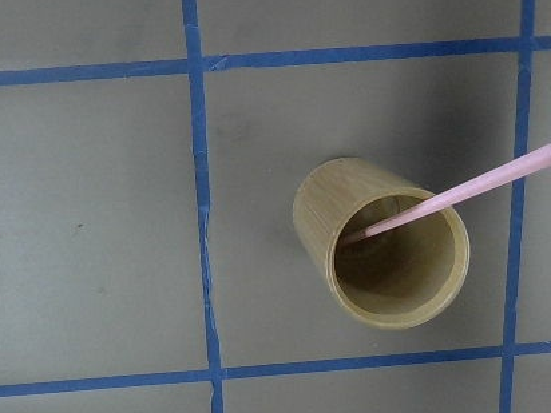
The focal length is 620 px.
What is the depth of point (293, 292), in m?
0.484
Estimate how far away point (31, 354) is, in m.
0.485
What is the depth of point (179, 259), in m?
0.472
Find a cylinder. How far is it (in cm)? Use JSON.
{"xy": [395, 278], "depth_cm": 41.0}
